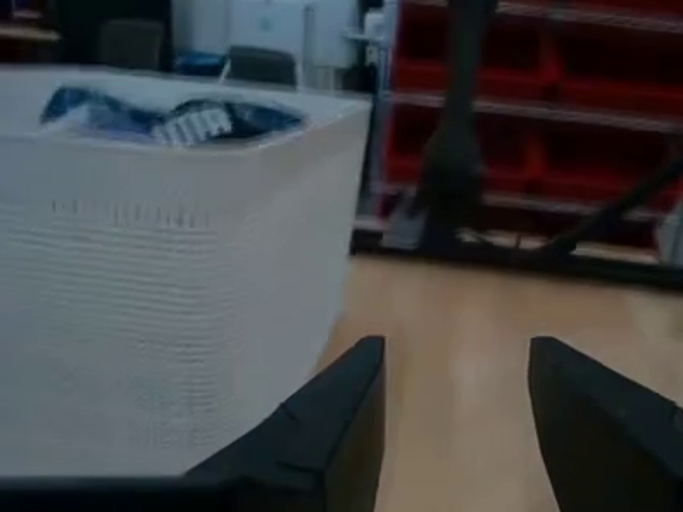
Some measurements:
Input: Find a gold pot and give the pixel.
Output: Not in the image.
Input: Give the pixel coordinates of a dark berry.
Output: Not in this picture.
